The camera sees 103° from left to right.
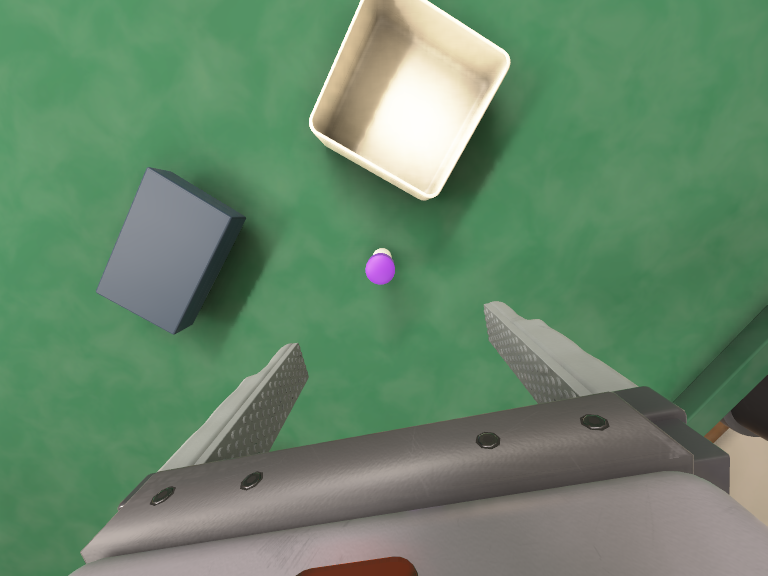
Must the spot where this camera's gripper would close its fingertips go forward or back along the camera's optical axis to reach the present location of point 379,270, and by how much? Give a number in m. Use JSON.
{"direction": "forward", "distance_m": 0.061}

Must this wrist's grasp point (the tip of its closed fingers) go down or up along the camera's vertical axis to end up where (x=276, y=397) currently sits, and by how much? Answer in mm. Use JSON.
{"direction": "down", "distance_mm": 20}

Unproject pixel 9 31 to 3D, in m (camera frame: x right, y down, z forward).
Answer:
(-0.336, -0.230, 0.275)

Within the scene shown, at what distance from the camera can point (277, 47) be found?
0.901ft

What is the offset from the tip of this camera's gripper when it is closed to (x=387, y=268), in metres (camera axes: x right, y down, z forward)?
(-0.003, -0.048, 0.061)

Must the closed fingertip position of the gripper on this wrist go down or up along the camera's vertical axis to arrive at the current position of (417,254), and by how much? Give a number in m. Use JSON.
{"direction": "up", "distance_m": 0.067}

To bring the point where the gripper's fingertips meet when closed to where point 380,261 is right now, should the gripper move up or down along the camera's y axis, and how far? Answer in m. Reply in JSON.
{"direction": "up", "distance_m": 0.053}

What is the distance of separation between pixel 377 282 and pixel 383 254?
0.024 m

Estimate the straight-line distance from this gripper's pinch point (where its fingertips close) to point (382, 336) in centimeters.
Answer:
15.6

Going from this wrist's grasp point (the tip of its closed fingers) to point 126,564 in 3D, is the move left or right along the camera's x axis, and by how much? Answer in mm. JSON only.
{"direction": "left", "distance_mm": 49}

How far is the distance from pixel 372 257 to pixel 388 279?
0.022 metres

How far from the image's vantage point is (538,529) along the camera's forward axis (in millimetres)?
43

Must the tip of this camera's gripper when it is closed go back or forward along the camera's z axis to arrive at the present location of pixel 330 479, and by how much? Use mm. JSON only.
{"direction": "back", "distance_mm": 122}

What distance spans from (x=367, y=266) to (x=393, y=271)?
21 millimetres

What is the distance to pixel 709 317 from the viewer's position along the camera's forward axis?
327 mm

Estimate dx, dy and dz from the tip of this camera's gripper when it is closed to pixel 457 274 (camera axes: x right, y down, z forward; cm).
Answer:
(7.2, -4.6, 13.7)

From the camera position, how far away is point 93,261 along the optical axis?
32.2 cm

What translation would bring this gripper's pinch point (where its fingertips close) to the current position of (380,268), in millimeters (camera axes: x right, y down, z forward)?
(-8, -48, 61)

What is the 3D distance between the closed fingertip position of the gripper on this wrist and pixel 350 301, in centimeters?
15.3

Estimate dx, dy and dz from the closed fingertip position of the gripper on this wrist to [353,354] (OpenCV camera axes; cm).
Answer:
(-4.0, 4.2, 16.0)
